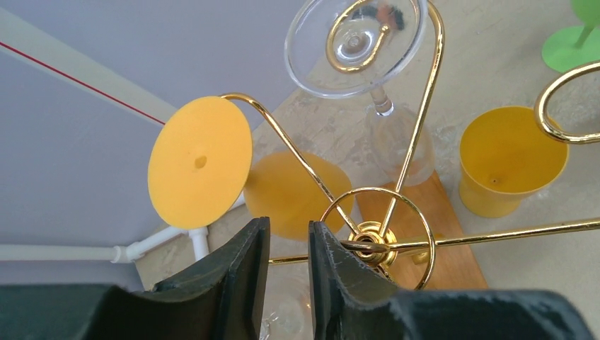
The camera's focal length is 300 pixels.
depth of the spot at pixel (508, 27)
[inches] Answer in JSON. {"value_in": 18.0}
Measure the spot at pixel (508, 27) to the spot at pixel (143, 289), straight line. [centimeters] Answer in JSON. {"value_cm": 79.9}
